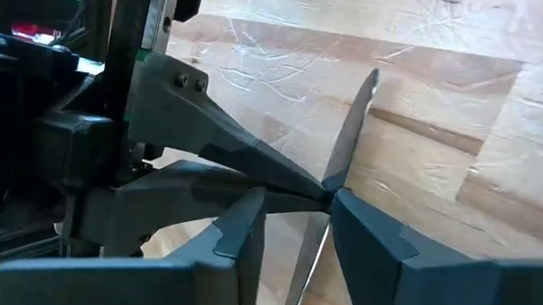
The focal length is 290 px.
**Question:** What's nearer the camera in this picture, the surface at column 118, row 297 or the surface at column 260, row 174? Format: JSON
**Answer:** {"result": "surface at column 118, row 297"}

**Question:** What's the camera's distance to the surface at column 130, row 168 (centimetres)? Format: JSON
**Answer:** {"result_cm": 10.2}

**Question:** Kindly provide the distance between the surface at column 130, row 168 and the surface at column 235, row 257. Measure in centimetres. Format: JSON
**Answer:** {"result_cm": 6.4}

